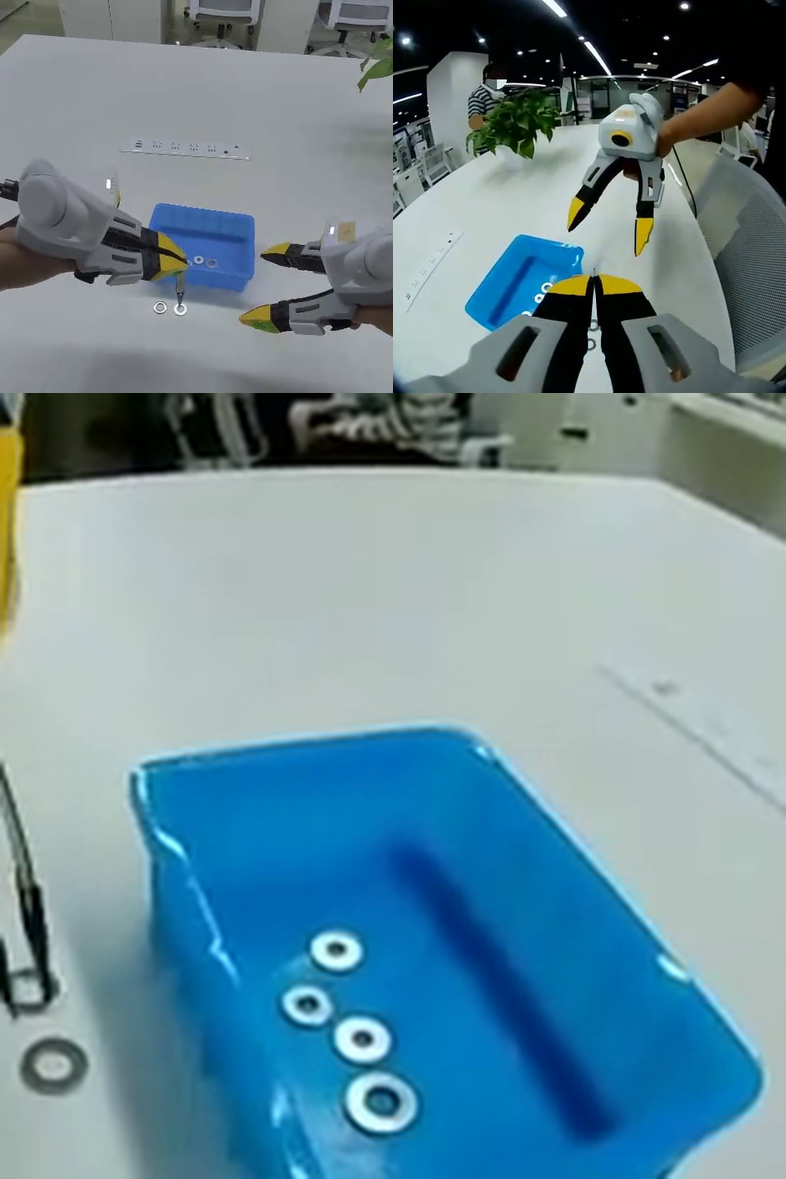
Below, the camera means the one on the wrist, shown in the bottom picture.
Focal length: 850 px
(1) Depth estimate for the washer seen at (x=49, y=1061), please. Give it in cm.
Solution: 21.5 cm
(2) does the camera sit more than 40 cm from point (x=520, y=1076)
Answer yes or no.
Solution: No
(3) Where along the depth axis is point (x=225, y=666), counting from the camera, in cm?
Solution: 42.9 cm
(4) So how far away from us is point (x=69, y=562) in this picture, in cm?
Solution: 53.1 cm
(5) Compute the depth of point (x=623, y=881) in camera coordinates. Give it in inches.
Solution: 13.2 in
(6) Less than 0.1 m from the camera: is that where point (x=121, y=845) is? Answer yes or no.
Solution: No
